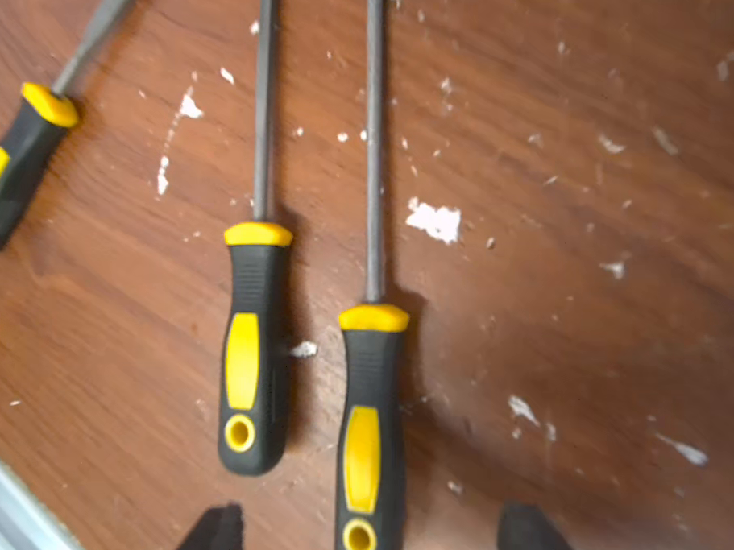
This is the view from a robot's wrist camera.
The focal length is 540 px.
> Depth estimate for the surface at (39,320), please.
Depth: 0.181 meters.
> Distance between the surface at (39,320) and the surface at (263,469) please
approx 0.101 meters
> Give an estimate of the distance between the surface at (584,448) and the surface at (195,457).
That's roughly 0.107 meters.
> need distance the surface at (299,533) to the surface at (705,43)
About 0.151 meters, straight-line.
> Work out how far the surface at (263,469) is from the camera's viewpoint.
Close to 0.138 meters.
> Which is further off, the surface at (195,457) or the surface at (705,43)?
Probably the surface at (195,457).
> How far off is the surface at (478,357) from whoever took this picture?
The depth is 0.137 meters.
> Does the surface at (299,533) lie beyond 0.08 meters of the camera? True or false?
True
